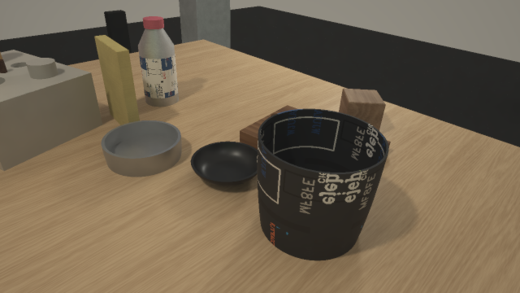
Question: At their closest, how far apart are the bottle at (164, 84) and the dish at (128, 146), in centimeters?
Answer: 10.1

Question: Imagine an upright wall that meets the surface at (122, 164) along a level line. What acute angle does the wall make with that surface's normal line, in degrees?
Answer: 88

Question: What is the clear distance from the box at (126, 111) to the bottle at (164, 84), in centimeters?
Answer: 4.8

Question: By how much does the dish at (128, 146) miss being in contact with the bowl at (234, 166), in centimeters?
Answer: 2.4

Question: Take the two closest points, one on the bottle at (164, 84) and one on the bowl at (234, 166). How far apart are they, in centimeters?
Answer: 17.4

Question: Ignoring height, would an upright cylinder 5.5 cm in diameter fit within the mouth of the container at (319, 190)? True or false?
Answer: True

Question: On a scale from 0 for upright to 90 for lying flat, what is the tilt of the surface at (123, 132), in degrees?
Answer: 2

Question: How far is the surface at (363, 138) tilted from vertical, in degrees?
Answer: 1

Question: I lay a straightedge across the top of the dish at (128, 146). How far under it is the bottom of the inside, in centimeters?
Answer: 2.0

